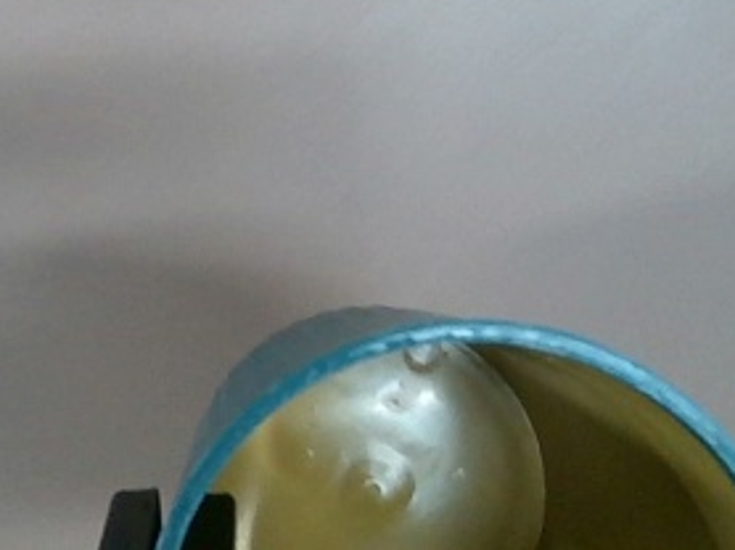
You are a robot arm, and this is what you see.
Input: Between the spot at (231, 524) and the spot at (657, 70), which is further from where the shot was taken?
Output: spot at (657, 70)
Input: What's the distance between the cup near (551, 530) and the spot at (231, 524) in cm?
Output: 7.4
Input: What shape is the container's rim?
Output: Round, like a circle
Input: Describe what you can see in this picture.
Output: A round container with a blue rim and a yellowish inside sits at the bottom of the view, and a shiny, pale, translucent piece with small bumps rests in it. Black gripper tips show at the lower left, one on each side of the container's wall. The rest of the view is a plain greyish surface with soft shadows.
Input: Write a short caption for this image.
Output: Gripper at the edge of a blue-rimmed container
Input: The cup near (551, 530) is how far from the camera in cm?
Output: 20.3
